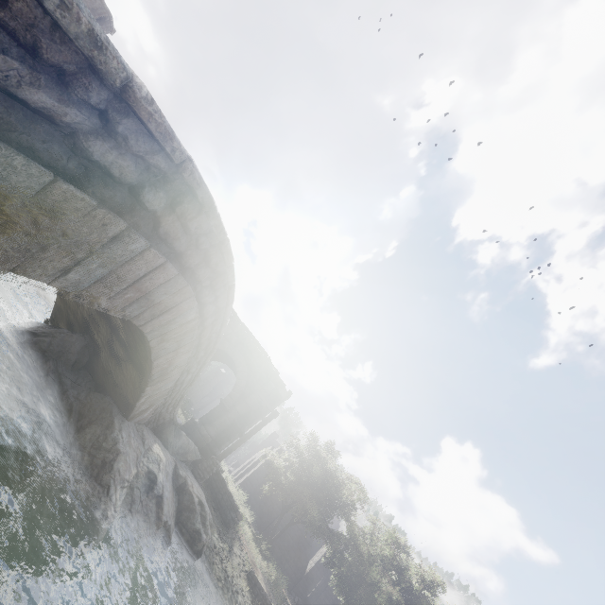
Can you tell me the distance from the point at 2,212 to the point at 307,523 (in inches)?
1047

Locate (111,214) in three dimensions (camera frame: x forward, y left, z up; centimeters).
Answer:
(256, 162, 75)

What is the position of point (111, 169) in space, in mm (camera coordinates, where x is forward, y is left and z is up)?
(2320, 1468, 1019)

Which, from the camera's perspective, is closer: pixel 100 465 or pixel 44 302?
pixel 100 465

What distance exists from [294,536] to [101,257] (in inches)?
1383

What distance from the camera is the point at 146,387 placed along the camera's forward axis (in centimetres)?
654

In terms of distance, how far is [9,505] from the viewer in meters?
5.46

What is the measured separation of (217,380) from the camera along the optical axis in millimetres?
42906

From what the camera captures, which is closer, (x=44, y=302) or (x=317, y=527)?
(x=44, y=302)

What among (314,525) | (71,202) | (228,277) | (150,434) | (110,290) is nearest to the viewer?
(71,202)

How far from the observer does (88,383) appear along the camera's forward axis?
7.76m

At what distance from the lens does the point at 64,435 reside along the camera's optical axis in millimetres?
6531

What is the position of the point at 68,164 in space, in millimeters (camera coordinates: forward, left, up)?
(2098, 1622, 960)

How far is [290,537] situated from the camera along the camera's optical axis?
95.8ft

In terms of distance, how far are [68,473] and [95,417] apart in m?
1.21

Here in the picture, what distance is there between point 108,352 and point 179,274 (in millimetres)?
4687

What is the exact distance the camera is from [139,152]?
7.73 feet

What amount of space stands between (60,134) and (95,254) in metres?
1.13

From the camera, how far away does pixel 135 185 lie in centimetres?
256

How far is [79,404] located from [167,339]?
380 cm

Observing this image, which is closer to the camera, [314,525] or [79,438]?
[79,438]

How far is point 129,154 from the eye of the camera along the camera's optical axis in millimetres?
2316

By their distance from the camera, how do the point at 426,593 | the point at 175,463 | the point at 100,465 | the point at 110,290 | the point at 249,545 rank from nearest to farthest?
1. the point at 110,290
2. the point at 100,465
3. the point at 175,463
4. the point at 249,545
5. the point at 426,593
